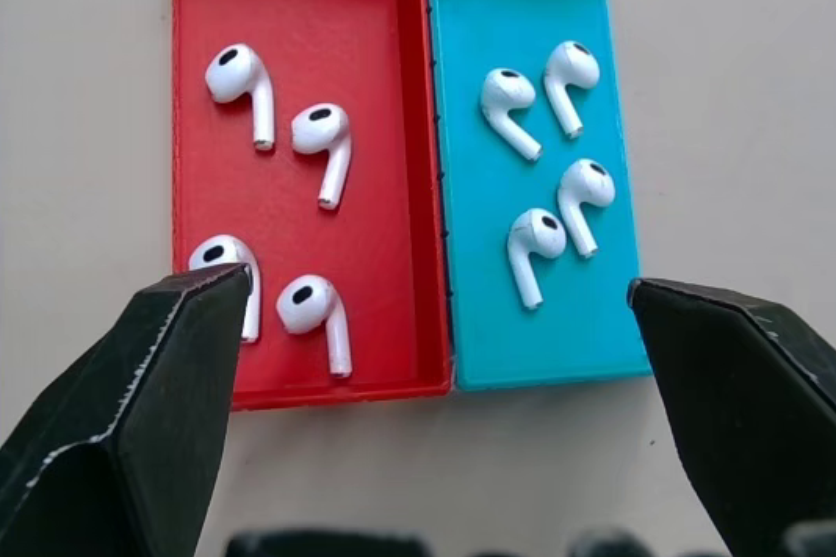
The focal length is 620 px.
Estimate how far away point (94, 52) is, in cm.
18.5
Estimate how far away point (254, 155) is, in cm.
18.7
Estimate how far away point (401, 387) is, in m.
0.16
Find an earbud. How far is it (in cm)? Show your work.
Location: (309, 302)
Edge pixels: (288, 286), (350, 348)
Size in the image = √((350 − 288)² + (348 − 286)²) = 88 px
Actual size ≈ 2.5 cm
Distance = focal length × actual size / size in the image = 620 × 2.5 / 88 = 17.6 cm
